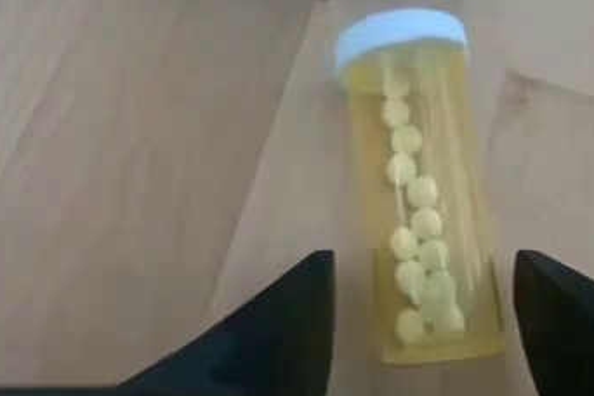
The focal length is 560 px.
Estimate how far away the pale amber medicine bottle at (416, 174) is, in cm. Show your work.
Real size ≈ 6.6 cm
Edge pixels: (396, 11), (439, 359)
Size in the image = √((439 − 396)² + (359 − 11)²) = 351 px
Distance from the camera = focal length × real size / size in the image = 560 × 6.6 / 351 = 10.5 cm
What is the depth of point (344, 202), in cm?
11.5
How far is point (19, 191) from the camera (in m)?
0.108
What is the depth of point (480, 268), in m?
0.112
